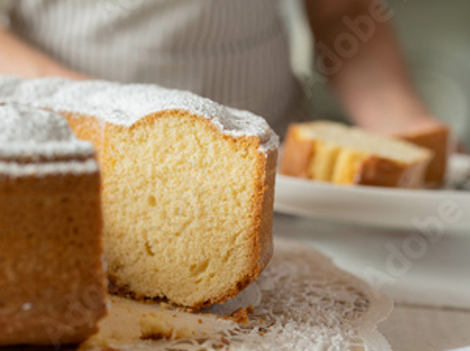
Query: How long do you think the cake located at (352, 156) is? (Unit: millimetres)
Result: 90 millimetres
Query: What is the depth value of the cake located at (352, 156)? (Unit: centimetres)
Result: 73.5 centimetres
